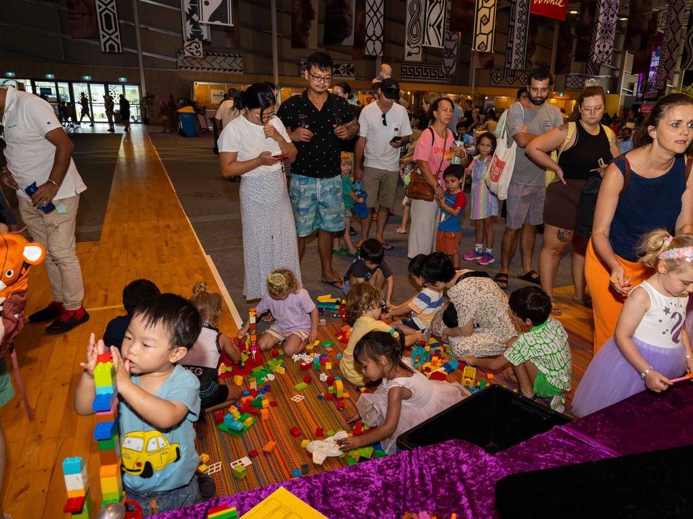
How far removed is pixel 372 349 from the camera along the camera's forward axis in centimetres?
267

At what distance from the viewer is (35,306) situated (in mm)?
4477

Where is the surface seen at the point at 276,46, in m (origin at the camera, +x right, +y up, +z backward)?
(-3.72, 11.33, -26.36)

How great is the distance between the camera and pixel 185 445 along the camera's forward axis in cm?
190

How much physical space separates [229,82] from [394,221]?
74.4 feet

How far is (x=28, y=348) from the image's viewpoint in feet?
12.4

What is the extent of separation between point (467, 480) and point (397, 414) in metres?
0.98

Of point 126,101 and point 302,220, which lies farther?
point 126,101

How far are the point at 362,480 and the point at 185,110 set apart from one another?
23.6 m

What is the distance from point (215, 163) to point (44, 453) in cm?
1207

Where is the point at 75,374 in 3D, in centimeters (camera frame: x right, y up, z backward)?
(-189, -80, -346)

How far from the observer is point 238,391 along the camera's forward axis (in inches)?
128

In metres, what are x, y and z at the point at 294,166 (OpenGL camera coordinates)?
(-0.50, 0.89, -4.76)

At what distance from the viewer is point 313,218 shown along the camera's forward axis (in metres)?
4.90

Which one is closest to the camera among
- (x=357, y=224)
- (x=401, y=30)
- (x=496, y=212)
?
(x=496, y=212)

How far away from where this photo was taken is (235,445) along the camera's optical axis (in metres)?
2.85

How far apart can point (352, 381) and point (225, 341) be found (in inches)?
35.3

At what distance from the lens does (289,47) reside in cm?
2736

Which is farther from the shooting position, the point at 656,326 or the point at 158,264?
the point at 158,264

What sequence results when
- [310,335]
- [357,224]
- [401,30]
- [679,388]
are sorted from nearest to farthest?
[679,388] < [310,335] < [357,224] < [401,30]

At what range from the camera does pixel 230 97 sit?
12.2m

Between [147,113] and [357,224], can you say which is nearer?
[357,224]

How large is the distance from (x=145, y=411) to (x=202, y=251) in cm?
473
